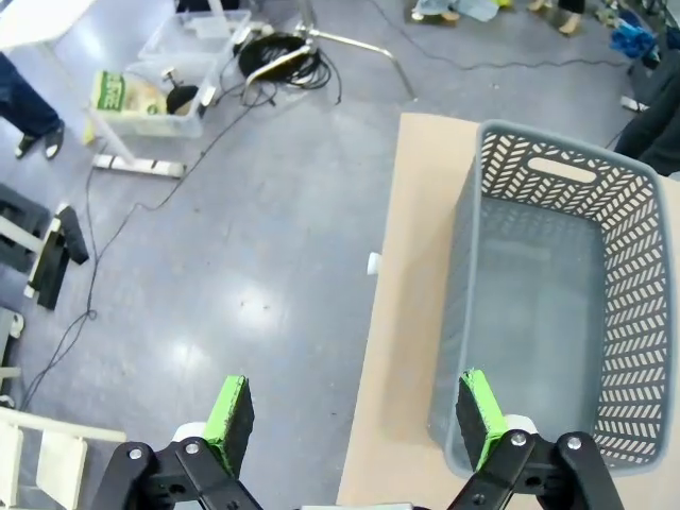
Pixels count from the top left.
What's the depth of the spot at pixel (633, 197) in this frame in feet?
1.1 ft

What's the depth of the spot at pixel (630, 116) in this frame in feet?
5.1 ft

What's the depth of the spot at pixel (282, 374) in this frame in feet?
4.0 ft

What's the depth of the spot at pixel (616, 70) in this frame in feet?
5.5 ft

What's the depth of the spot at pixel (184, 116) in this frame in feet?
4.9 ft

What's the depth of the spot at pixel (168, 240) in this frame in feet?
4.7 ft

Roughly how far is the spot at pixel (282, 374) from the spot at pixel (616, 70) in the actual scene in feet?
7.9 ft

